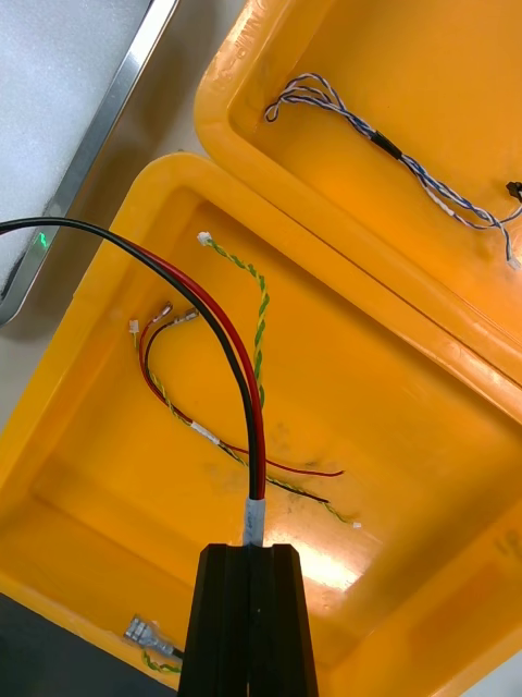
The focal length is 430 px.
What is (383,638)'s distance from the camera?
34.5 cm

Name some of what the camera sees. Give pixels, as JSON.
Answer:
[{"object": "cable", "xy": [218, 328]}]

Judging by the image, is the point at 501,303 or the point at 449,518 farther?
the point at 449,518

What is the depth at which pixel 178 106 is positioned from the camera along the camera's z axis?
0.247 m

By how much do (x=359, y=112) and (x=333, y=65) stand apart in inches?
1.10

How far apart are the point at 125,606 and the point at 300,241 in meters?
0.286

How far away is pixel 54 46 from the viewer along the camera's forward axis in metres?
0.234

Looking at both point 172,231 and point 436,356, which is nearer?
point 436,356

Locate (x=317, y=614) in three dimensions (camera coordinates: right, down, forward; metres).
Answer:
(0.054, 0.222, 0.354)

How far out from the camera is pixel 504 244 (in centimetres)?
25.3

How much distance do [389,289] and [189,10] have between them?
18.7cm

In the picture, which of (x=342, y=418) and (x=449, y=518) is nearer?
(x=342, y=418)

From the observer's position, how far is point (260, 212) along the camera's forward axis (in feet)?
0.645

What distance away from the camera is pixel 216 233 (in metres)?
0.263

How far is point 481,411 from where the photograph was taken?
287 millimetres

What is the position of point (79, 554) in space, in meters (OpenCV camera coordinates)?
(-0.129, 0.156, 0.321)

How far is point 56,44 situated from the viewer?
0.234 meters

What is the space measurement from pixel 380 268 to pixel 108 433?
0.223 meters
